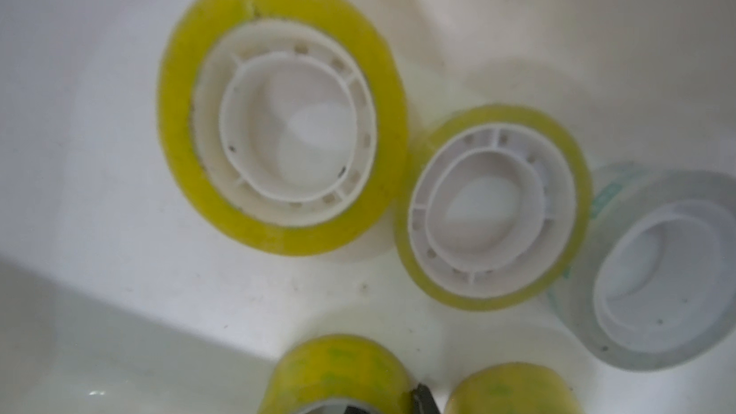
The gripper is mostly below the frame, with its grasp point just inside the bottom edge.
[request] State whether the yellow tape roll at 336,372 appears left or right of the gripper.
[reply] left
